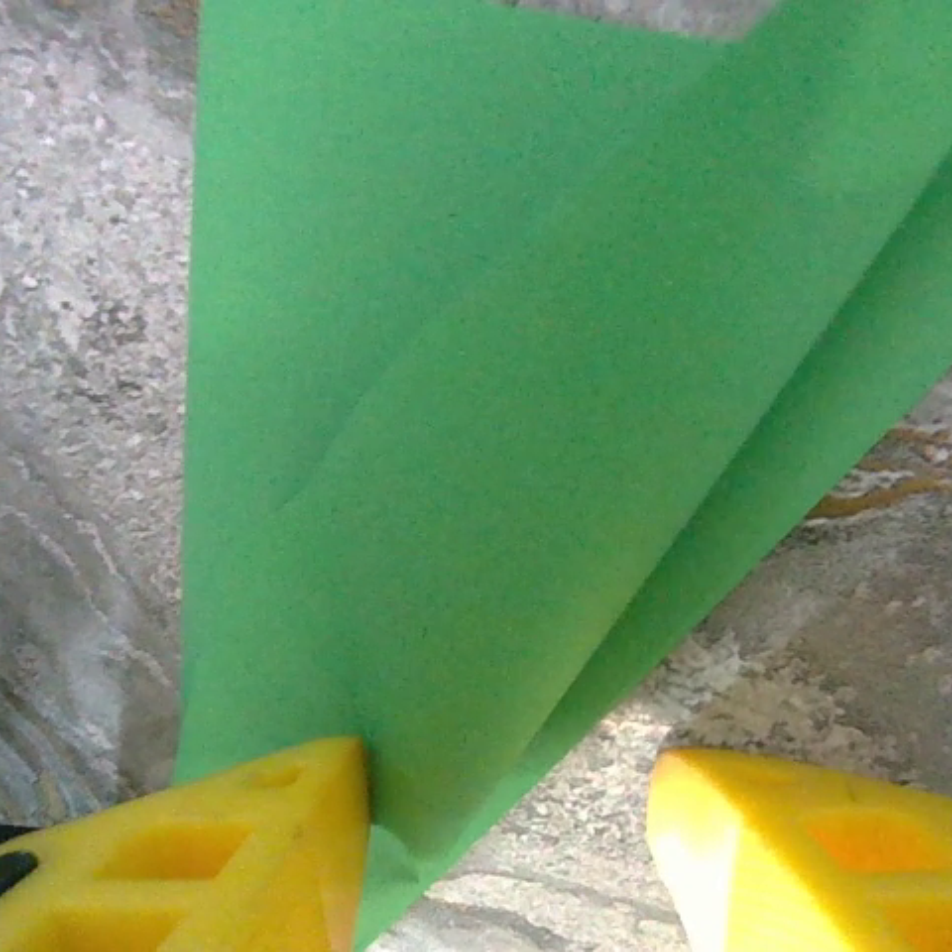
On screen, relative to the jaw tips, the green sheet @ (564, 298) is higher.
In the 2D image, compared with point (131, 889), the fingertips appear higher.
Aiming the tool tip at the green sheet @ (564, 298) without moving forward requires 0.3 cm to the right and 5.6 cm up.
